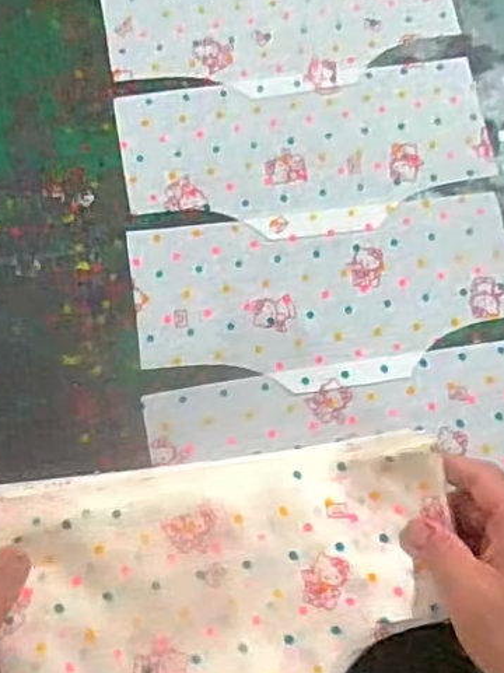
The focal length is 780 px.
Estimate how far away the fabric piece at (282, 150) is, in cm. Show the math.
Edge pixels: (122, 165), (485, 124)
Physical size ~ 28.1 cm
Size in the image = sqrt((485 - 122)**2 + (165 - 124)**2) = 365 px
Depth = focal length * physical size / size in the image = 780 * 28.1 / 365 = 60.0 cm
